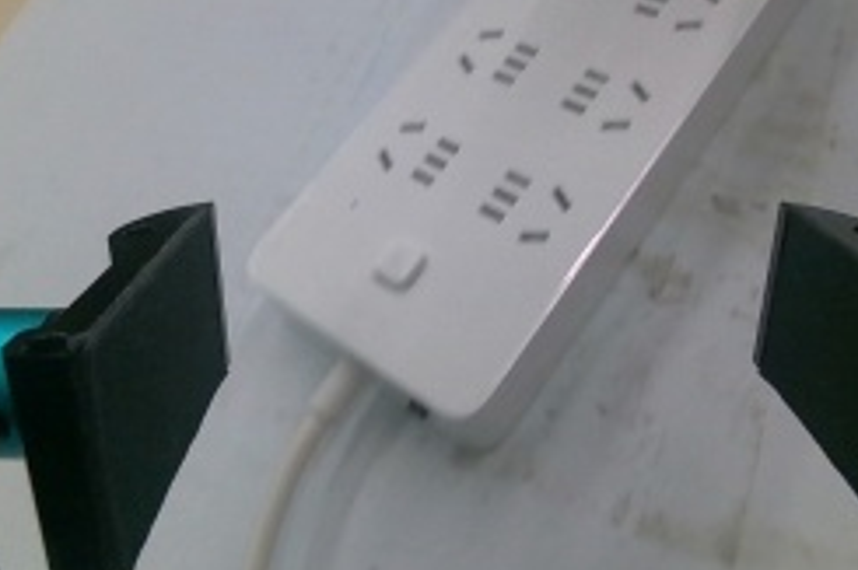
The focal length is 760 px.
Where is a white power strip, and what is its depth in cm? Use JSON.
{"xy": [457, 236], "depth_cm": 21.1}
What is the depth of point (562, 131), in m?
0.22
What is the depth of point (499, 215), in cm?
21.1
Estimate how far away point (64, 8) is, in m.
0.36
